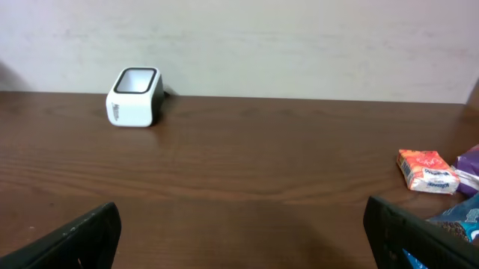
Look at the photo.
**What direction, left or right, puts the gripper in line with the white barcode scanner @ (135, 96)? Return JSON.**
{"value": "left"}

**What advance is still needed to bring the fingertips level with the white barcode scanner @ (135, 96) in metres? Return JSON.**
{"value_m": 0.368}

